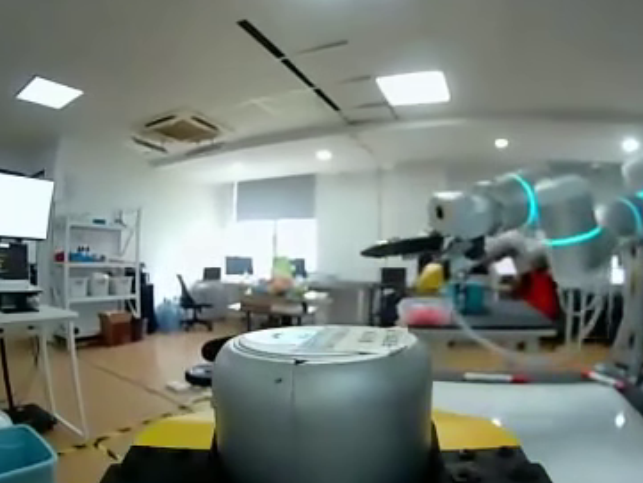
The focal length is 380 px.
**Question:** Range to the probe at x=325, y=471?
**Answer:** 0.06 metres.

**Question:** Range to the point at x=326, y=54?
**Answer:** 2.73 metres.

**Question:** Range to the point at x=478, y=376?
**Answer:** 0.72 metres.

**Question:** Range to the point at x=387, y=346?
**Answer:** 0.08 metres.

**Question:** Range to the point at x=476, y=325?
**Answer:** 1.53 metres.

**Question:** Range to the point at x=325, y=59?
**Answer:** 2.83 metres.

